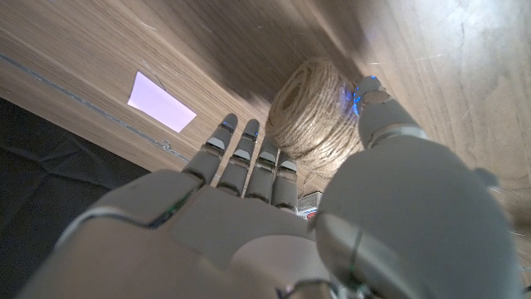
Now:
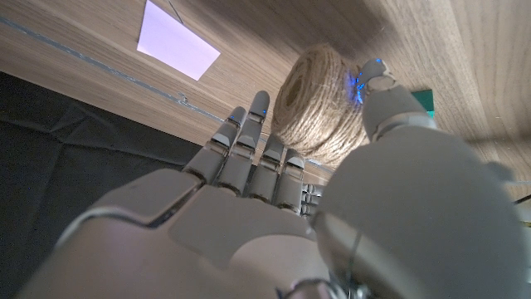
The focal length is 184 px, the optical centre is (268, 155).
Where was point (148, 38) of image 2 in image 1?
[138, 97]
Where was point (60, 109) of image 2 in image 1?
[57, 141]
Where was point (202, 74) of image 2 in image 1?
[182, 128]
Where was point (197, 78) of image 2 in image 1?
[178, 131]
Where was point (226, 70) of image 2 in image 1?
[202, 127]
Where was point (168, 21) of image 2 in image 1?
[154, 87]
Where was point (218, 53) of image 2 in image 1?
[195, 114]
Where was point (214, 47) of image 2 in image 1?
[191, 110]
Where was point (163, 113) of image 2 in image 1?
[151, 155]
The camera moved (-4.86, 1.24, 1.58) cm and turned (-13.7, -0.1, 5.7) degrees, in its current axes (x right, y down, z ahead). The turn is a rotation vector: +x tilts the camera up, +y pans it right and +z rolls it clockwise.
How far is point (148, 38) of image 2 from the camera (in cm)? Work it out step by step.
In image 1: (138, 97)
Lens distortion: small, but non-square pixels can throw off triangulation
Depth by eye ≈ 21.6 cm
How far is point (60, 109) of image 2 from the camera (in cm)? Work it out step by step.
In image 1: (57, 141)
Lens distortion: small
With the camera's turn undone = (57, 141) rotated by (13.7, 0.1, -5.7) degrees = (48, 118)
Disparity in x = 48 - 60 = -12 px
Pixels from centre = 48 - 268 = -220 px
Depth = (focal length * move right - pixels from centre * move ahead) / disparity = (184 * (-4.86) - (-220) * 1.58) / (-12) = (-894.24 - (-347.6)) / (-12) = -546.64 / (-12) = 45.6 cm
